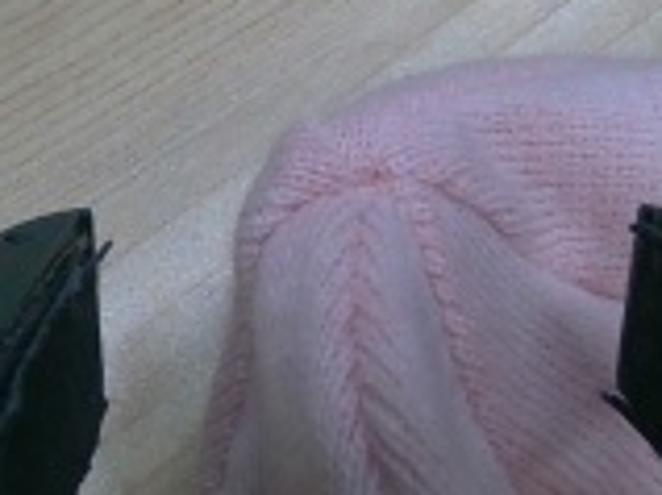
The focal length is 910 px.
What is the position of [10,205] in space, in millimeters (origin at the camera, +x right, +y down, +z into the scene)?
(-52, -7, 143)

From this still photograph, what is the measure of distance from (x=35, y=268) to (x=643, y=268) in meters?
0.064

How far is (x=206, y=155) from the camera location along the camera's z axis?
149mm

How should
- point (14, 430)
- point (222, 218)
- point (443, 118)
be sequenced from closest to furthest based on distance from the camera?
point (14, 430), point (443, 118), point (222, 218)

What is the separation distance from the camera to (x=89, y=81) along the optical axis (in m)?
0.150

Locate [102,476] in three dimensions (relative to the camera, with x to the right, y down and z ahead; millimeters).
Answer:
(-35, 35, 135)

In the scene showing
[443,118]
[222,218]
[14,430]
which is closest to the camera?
[14,430]

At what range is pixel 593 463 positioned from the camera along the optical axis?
11.7 centimetres

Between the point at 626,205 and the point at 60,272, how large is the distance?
0.273 feet

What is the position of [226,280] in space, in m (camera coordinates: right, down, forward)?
(-0.017, 0.005, 0.145)

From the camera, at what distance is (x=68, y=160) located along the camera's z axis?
0.479 ft

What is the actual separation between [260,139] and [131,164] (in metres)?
0.022

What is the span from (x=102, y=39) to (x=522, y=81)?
7.0 centimetres

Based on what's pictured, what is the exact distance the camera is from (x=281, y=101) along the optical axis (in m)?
0.153

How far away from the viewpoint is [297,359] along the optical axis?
0.291 feet

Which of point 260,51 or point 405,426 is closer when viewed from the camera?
point 405,426

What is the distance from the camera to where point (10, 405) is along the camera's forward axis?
0.071 m

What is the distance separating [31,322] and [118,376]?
63mm

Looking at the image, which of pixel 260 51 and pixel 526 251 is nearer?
pixel 526 251

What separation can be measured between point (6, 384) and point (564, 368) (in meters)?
0.076

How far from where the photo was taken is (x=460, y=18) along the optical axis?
161 millimetres

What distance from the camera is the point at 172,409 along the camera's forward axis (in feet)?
0.456

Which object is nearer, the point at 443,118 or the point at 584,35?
the point at 443,118
